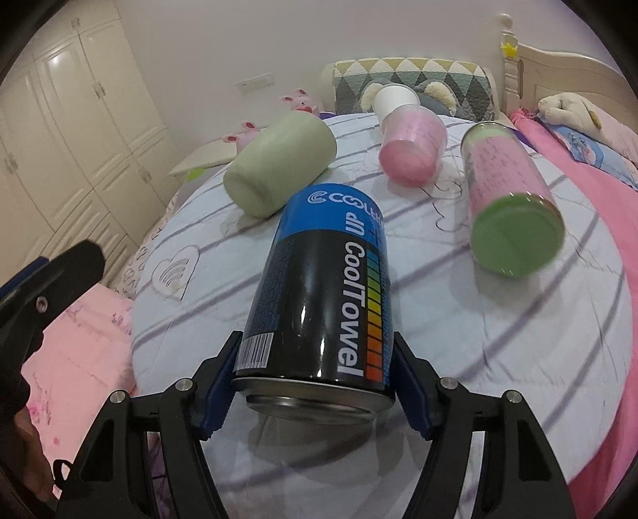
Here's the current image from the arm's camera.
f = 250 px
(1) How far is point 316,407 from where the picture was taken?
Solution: ~69 millimetres
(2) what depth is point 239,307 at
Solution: ~166 millimetres
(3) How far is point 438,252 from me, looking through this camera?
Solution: ~156 millimetres
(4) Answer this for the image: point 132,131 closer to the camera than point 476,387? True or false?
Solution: false
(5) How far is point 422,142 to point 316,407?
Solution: ~207 millimetres
